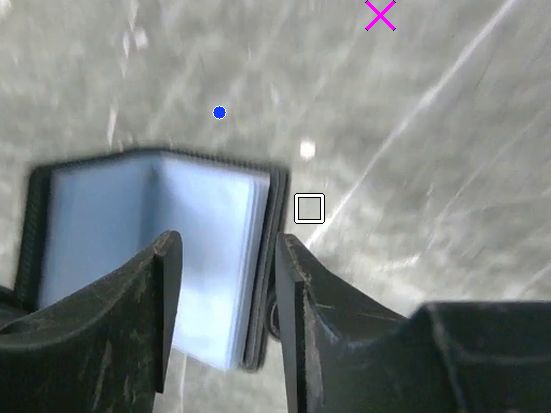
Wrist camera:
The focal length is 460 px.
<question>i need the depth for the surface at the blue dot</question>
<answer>The camera is 22.8 cm from the surface at the blue dot.</answer>
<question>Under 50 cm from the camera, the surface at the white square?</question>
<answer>yes</answer>
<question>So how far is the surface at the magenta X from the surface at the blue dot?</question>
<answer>8.7 cm</answer>
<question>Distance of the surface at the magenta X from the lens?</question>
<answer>Approximately 19.2 cm.</answer>
